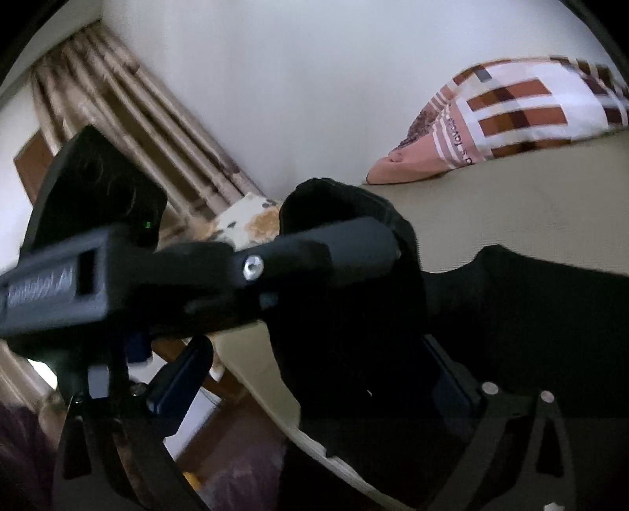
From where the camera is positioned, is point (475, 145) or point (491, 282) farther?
point (475, 145)

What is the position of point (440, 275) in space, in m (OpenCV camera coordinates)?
(0.134, 0.009, 0.231)

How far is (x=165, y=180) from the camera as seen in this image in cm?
89.7

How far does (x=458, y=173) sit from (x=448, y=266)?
0.737 feet

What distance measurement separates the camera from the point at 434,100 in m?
0.437

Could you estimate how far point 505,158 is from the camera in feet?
0.904

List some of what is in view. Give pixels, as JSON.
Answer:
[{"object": "pants", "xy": [531, 315]}]

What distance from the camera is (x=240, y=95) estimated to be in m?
0.752

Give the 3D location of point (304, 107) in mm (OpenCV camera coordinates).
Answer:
(-29, -531, 680)

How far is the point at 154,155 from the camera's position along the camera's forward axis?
859mm

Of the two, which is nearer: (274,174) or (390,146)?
(390,146)

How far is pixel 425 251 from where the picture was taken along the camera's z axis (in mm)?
301

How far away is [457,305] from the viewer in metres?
0.188

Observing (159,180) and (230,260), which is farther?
(159,180)

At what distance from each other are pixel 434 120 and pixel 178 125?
114.0 cm

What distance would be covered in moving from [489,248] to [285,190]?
1006mm

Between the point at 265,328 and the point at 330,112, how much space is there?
65.6 centimetres

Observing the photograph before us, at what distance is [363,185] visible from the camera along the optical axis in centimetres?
68.2
